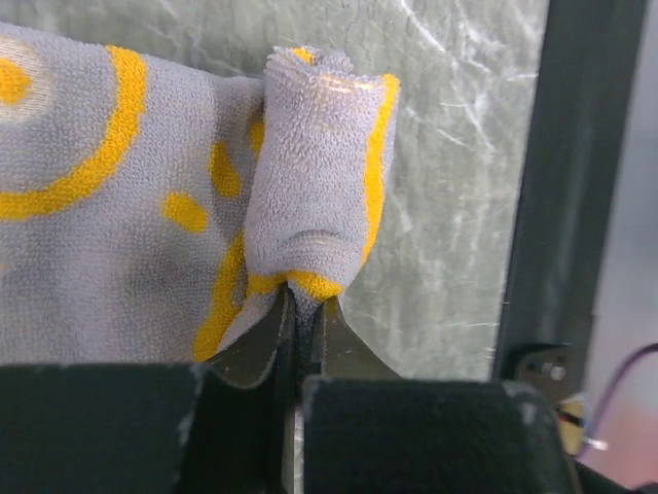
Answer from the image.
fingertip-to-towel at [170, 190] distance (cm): 6.1
